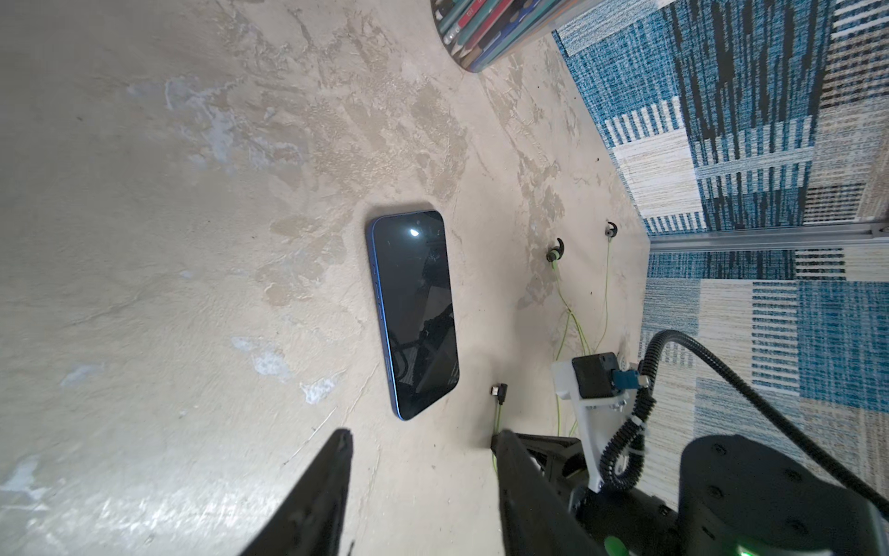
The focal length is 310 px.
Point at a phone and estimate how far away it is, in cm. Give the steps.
Position in the image: (405, 238)
Edges: (403, 214), (427, 406)
Span in pixels = sqrt((427 - 403)^2 + (406 - 214)^2) = 193 px
Actual span ≈ 14.3 cm
Distance from the camera = focal length * actual span / span in pixels = 310 * 14.3 / 193 = 23.0 cm
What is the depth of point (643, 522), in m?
0.22
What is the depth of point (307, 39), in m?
0.19
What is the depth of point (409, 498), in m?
0.24
